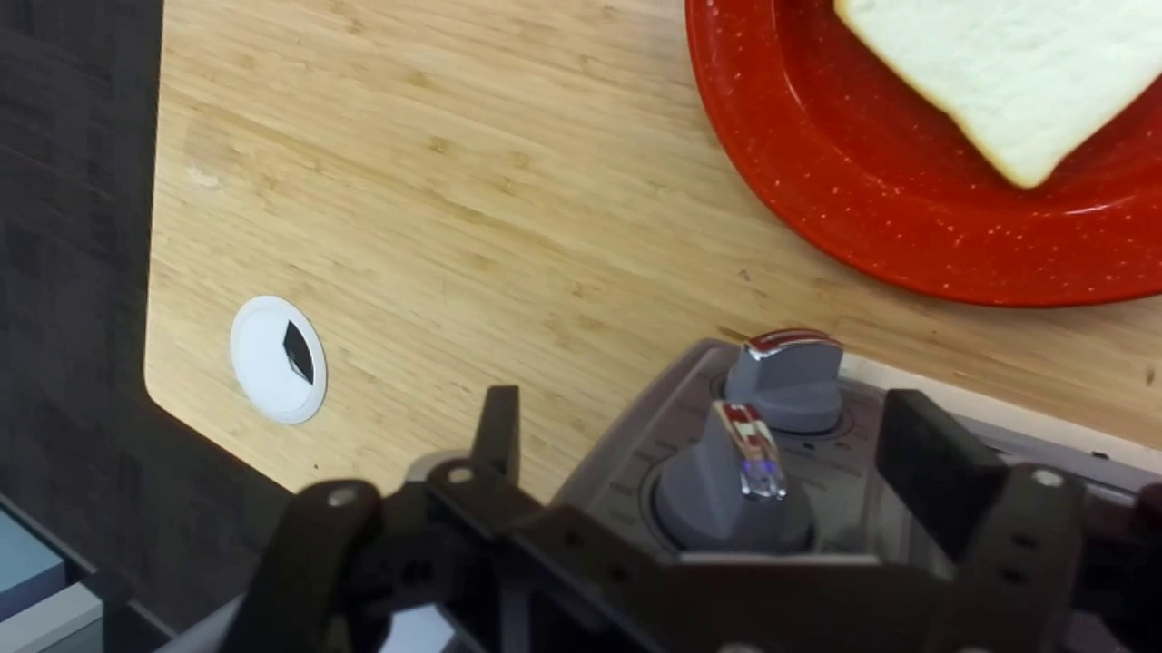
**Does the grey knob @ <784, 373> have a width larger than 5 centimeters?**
No.

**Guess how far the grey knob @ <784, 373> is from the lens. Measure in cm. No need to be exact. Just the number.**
19

